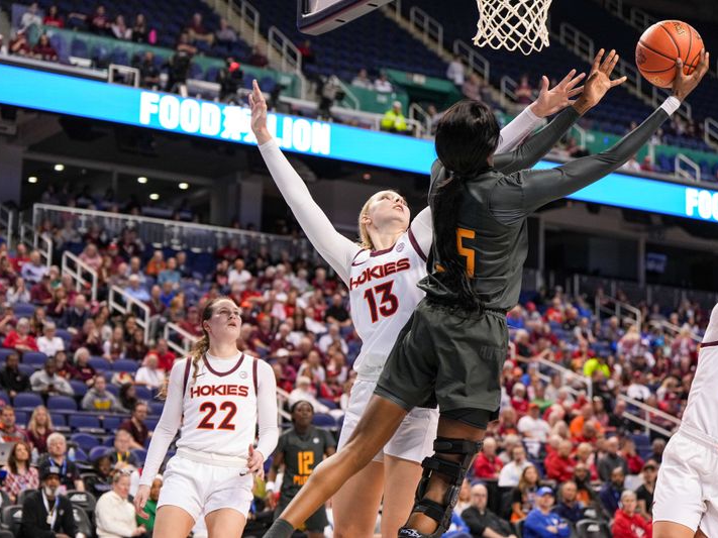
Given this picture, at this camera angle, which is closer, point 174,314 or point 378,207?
point 378,207

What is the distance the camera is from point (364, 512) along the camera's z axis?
4.91 metres

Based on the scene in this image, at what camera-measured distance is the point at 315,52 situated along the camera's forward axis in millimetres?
25811

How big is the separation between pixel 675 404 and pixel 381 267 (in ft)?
50.8

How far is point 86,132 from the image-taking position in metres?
20.2

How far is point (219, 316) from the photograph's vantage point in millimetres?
6550

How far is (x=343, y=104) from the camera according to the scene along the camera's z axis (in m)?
23.6

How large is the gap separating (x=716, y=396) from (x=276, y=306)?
1279cm

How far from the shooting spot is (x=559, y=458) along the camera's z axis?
14.6m

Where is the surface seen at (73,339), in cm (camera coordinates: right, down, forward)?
(-395, 98, 1538)

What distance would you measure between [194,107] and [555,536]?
10.8m

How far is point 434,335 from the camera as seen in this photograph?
4211mm

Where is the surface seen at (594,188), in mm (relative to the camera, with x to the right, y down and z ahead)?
(4979, -1709, 23538)

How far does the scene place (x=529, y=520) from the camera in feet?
41.5

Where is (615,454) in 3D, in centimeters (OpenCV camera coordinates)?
(343, 249, 1489)

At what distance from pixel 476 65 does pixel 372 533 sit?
25.4 meters

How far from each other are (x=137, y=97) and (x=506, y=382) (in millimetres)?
8057

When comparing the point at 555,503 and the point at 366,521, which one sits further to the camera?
the point at 555,503

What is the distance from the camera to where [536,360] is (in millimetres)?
19582

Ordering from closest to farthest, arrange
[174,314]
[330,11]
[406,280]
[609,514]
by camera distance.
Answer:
1. [406,280]
2. [330,11]
3. [609,514]
4. [174,314]

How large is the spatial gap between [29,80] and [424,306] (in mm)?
15974

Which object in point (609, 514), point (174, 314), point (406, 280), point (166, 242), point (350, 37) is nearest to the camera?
point (406, 280)

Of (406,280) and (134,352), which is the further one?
(134,352)
